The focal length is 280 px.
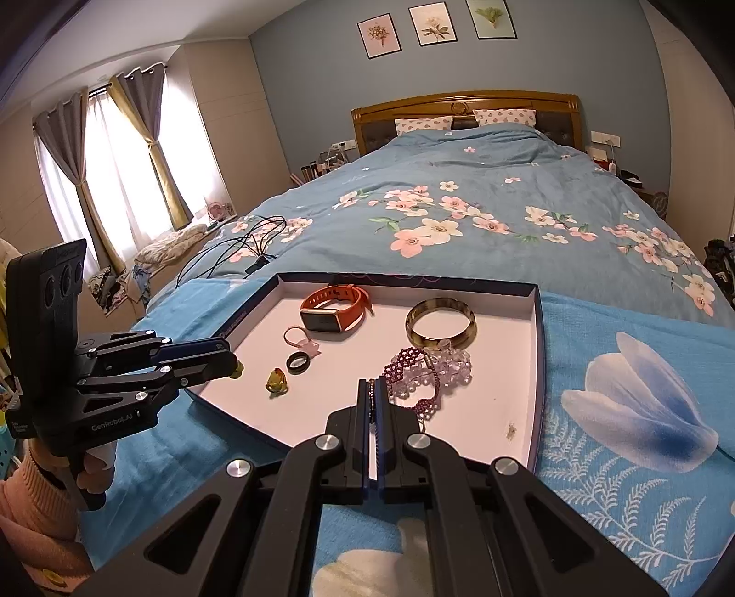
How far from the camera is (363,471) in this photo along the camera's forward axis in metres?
0.071

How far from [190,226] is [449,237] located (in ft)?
8.108

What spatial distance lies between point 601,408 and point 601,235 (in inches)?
22.03

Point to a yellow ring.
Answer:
(277, 382)

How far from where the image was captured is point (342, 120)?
206.6 cm

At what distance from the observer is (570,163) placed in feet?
3.073

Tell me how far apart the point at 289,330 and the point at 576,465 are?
0.937 ft

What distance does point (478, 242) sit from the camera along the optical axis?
18.75 inches

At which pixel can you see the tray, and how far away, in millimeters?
(538, 368), 165 millimeters

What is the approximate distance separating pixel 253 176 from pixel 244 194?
21.2cm

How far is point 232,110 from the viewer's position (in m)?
1.857

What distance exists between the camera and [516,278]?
15.17 inches

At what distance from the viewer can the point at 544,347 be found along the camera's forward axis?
0.543ft

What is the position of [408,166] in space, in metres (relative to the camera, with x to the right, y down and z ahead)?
(0.164, -0.630, 1.041)

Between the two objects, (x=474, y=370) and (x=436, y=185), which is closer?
(x=474, y=370)

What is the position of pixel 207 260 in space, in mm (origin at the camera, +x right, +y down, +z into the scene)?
(-571, -203, 867)

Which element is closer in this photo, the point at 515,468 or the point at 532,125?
the point at 515,468

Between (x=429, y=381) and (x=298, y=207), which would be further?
(x=298, y=207)

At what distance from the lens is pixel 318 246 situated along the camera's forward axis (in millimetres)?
578
